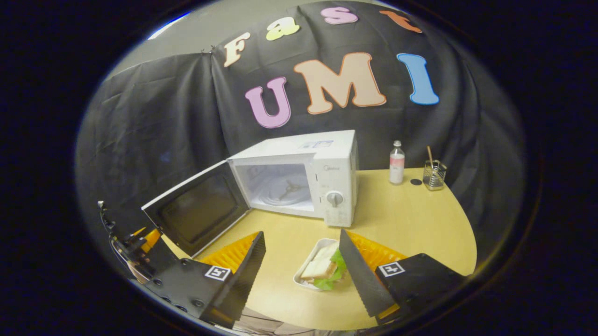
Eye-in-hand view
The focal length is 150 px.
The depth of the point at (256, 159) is 17.2 in.
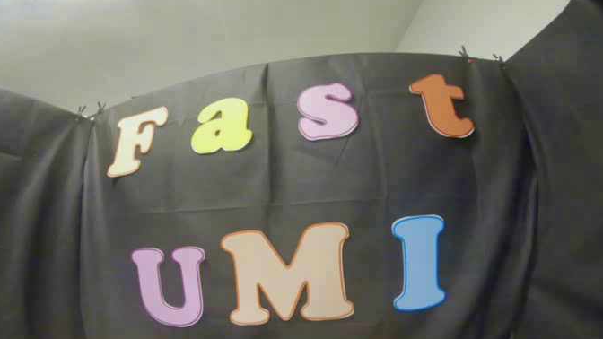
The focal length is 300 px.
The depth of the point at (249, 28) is 58.5 in.
